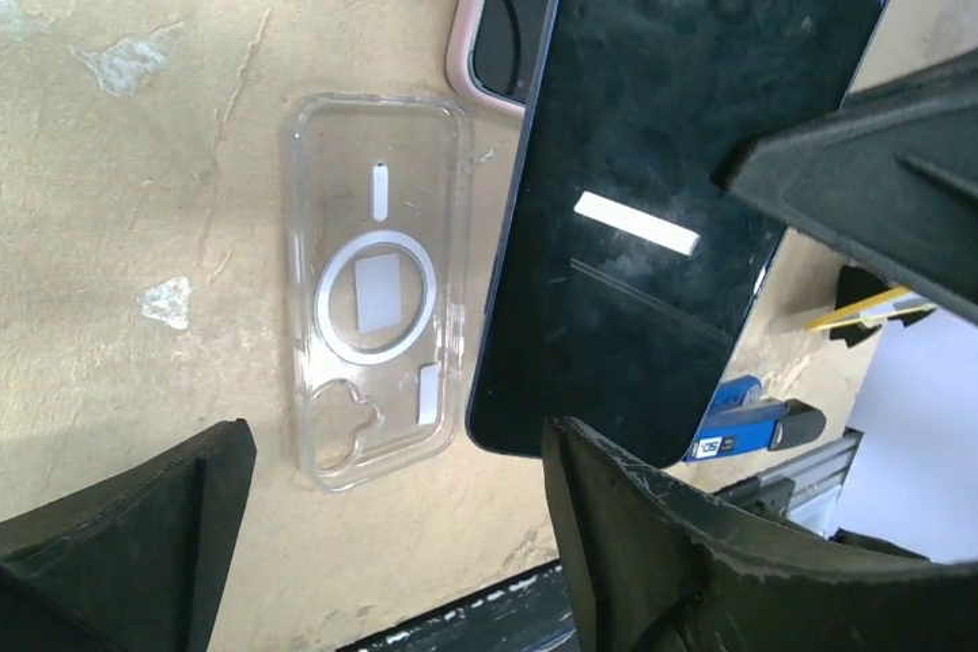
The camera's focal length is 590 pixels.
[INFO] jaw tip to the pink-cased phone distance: 0.145 m
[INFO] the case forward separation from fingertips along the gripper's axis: 0.111 m
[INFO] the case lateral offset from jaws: left by 0.011 m
